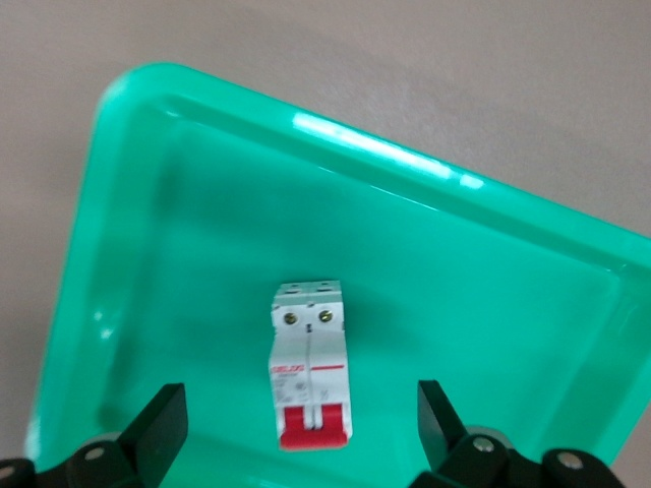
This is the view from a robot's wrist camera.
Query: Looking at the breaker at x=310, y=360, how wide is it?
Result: It's about 3.6 centimetres across.
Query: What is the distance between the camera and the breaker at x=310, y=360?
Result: Approximately 18.2 centimetres.
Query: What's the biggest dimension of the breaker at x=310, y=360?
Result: It's 8.6 centimetres long.
